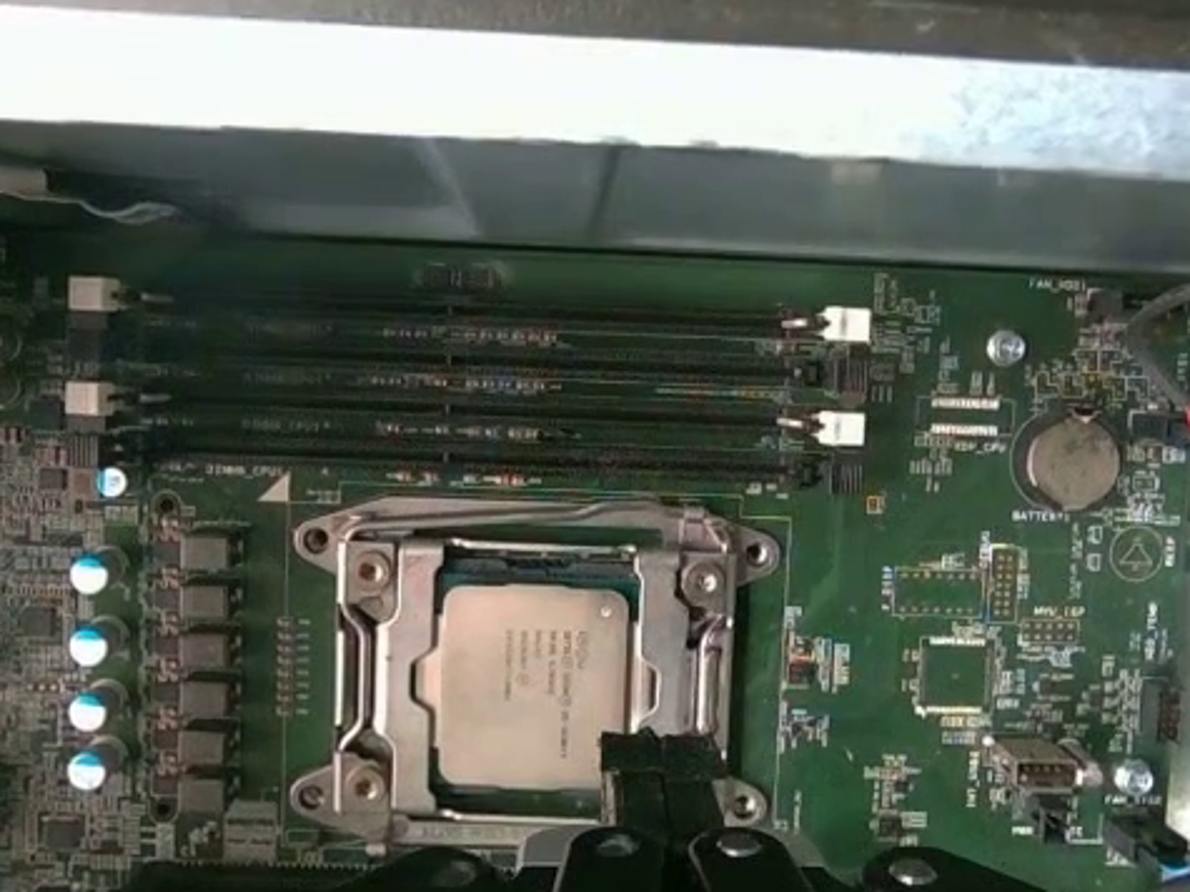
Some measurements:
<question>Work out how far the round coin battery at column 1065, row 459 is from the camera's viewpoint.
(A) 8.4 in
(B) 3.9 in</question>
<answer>A</answer>
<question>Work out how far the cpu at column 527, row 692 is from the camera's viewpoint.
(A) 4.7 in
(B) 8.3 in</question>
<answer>B</answer>
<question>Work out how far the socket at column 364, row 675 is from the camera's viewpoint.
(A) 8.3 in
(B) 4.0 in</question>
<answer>A</answer>
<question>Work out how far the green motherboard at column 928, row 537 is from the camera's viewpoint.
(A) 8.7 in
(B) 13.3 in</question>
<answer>A</answer>
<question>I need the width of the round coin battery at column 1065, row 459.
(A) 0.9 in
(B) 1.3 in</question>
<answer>A</answer>
